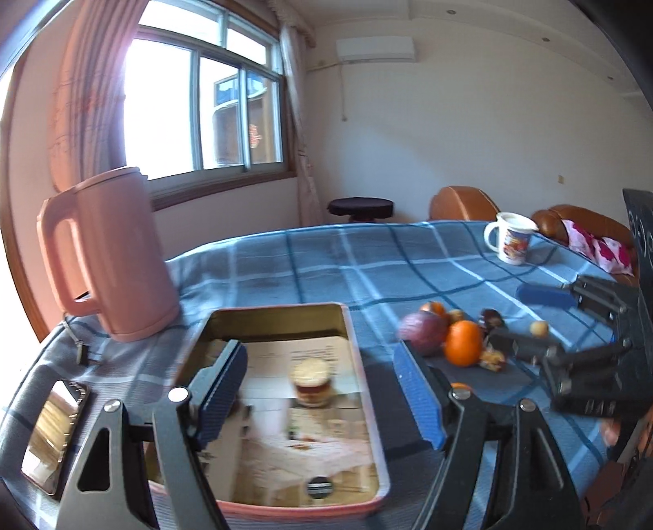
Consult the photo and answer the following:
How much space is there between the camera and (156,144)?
0.95 metres

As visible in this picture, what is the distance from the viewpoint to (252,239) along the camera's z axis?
0.45 meters

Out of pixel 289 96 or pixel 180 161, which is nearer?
pixel 180 161

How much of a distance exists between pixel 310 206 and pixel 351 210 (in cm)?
54.0

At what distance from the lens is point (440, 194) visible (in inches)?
64.30

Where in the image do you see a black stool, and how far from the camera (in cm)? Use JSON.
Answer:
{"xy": [361, 208], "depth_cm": 203.8}

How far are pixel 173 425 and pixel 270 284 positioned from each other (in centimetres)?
33.4

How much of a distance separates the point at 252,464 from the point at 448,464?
0.15 metres

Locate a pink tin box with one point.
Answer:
(333,377)

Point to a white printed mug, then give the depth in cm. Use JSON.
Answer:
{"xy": [512, 239], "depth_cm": 41.1}

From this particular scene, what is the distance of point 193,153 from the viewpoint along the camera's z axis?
1.21 meters

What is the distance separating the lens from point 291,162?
223.8cm

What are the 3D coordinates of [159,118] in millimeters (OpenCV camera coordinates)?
(-845, -850, 912)

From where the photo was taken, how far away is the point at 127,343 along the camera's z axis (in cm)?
26.0

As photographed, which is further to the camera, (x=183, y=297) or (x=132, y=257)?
(x=183, y=297)

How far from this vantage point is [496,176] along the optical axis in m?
1.92

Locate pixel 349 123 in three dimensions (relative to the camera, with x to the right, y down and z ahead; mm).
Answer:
(307, -1600, 2204)

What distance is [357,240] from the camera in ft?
1.51

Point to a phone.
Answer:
(55, 432)

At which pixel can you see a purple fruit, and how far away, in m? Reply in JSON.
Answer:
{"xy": [423, 328], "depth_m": 0.218}

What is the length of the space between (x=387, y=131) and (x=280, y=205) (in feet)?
4.33

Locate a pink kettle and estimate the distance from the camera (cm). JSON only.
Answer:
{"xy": [110, 253], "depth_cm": 23.4}

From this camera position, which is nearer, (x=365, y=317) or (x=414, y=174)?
(x=365, y=317)
